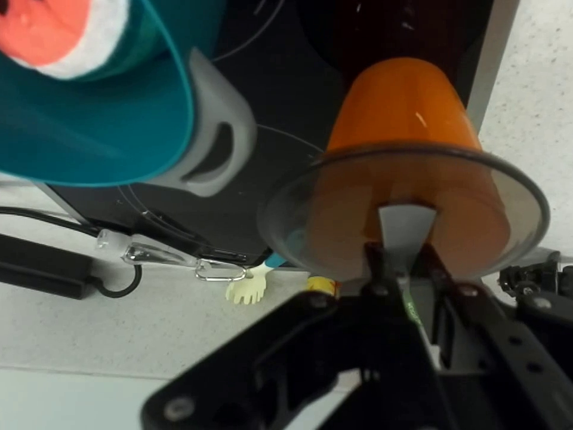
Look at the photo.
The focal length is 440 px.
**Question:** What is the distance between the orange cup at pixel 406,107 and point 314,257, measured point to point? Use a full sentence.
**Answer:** The real-world distance between the orange cup at pixel 406,107 and point 314,257 is approximately 7.1 cm.

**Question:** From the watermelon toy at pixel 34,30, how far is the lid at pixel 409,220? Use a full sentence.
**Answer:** As the crow flies, the watermelon toy at pixel 34,30 to the lid at pixel 409,220 is 13.4 cm.

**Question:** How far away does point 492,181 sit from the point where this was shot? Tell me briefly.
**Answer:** The distance between the lens and point 492,181 is 12.9 cm.

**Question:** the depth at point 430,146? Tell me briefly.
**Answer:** Point 430,146 is at a depth of 12.1 cm.

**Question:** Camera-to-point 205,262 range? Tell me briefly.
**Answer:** The depth at point 205,262 is 41.4 cm.

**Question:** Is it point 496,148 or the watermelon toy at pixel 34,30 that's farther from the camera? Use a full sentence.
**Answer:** For point 496,148 versus the watermelon toy at pixel 34,30, the deeper object is point 496,148.

